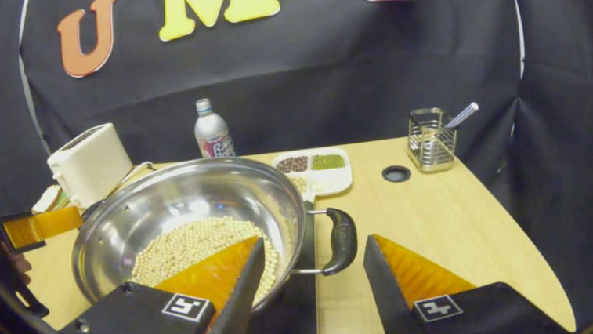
[request] How far apart, point to point, are the divided tray seen at <315, 168> and the point at <439, 134>?
[A] 0.240 metres
[B] 0.504 metres
[reply] [A] 0.240 metres
[request] How far apart, point to point, are the cooktop seen at <283, 333> and the point at <436, 57>?
[A] 0.388 metres
[B] 0.715 metres
[reply] [B] 0.715 metres
[request] How far apart, point to point, are the point at <285, 179> and the pot seen at <113, 247>?
[A] 0.526 metres
[B] 0.130 metres
[C] 0.261 metres
[reply] [C] 0.261 metres
[request] How far apart, point to point, are the point at <262, 182> and the point at <203, 274>?
[A] 0.702 metres
[B] 1.330 metres
[C] 0.370 metres
[D] 0.196 metres
[reply] [D] 0.196 metres
[request] How far apart, point to point, are the point at <312, 125> and the point at <349, 223>?
[A] 0.305 metres
[B] 0.521 metres
[reply] [B] 0.521 metres
[request] Work out how far the divided tray seen at <315, 168> is from the camera's viewpoint.
[A] 0.242 metres
[B] 0.486 metres
[C] 0.121 metres
[reply] [B] 0.486 metres
[request] Let me know the depth of the pot seen at <113, 247>.
[A] 0.531 metres
[B] 0.256 metres
[reply] [B] 0.256 metres
